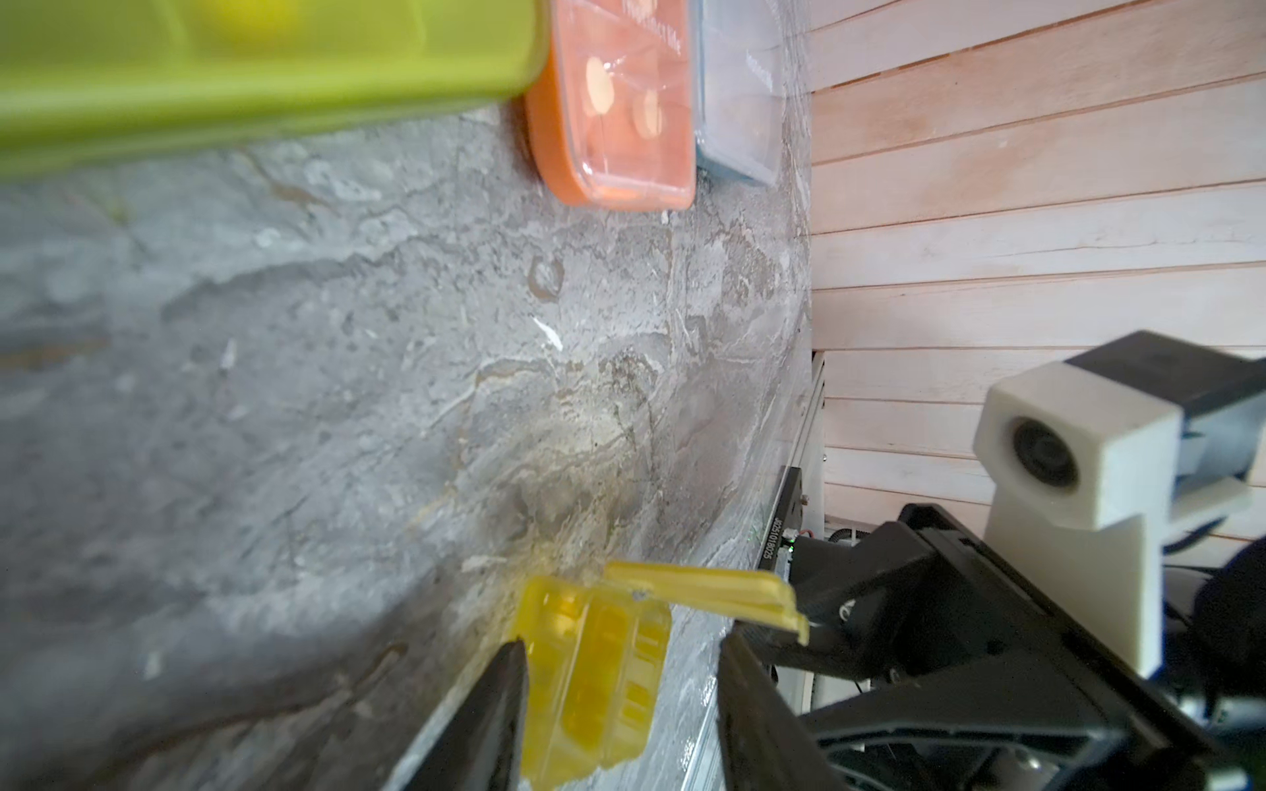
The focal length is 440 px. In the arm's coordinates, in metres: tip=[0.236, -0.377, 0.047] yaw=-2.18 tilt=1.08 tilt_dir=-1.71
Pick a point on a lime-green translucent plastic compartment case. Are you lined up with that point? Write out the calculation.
Lime-green translucent plastic compartment case: at (120, 75)
Going straight down, the gripper lands at: (578, 639)
Error right in the picture: about -0.069 m
Error up in the picture: about 0.079 m
Picture right, in the arm's axes = (cos(yaw), sin(yaw)) = (cos(-2.18), sin(-2.18)) = (-0.572, -0.820)
Picture up, in the arm's axes = (-sin(yaw), cos(yaw)) = (0.820, -0.572)
Move = error right * picture right + error up * picture up = -0.069 * (-0.572, -0.820) + 0.079 * (0.820, -0.572) = (0.104, 0.011) m
Goal = tip + move = (0.236, -0.377) + (0.104, 0.011) = (0.340, -0.366) m
Distance to move = sqrt(0.104^2 + 0.011^2) = 0.105 m
Lined up (within 0.02 m)? 0.105 >= 0.02, so no
